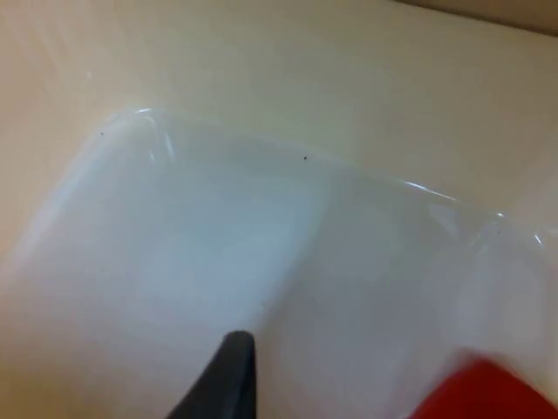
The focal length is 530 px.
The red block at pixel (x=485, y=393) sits 10.8 inches from the camera.
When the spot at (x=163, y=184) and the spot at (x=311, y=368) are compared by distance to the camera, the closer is the spot at (x=311, y=368).
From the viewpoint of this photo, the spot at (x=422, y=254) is 12.4 inches away.
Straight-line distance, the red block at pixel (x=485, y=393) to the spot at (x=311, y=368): 3.5 inches.
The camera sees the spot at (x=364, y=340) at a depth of 11.5 inches.
